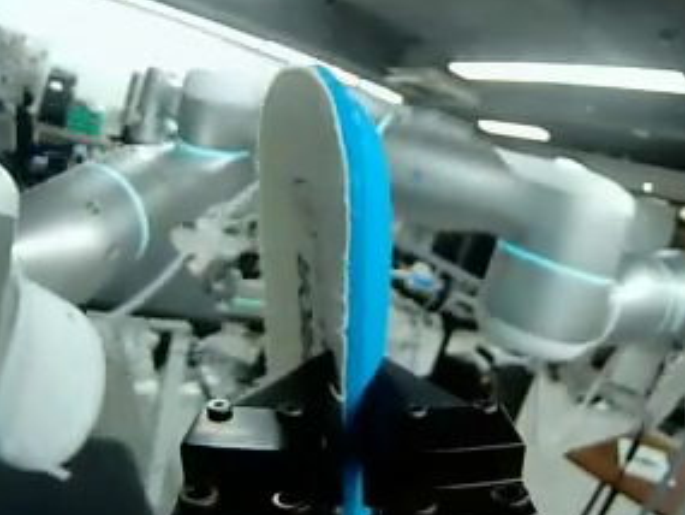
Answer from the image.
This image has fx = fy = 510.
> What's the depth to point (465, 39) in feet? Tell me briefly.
14.6 ft.
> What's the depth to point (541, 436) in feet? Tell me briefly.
9.0 ft.
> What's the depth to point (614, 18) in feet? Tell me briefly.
10.1 ft.
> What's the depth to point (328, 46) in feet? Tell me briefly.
16.2 ft.
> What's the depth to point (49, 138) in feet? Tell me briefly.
13.1 ft.
